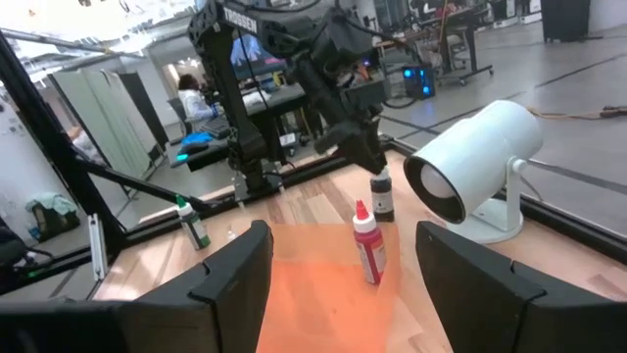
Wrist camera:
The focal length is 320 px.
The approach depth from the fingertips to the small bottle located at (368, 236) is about 0.245 m.
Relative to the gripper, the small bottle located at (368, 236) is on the right.
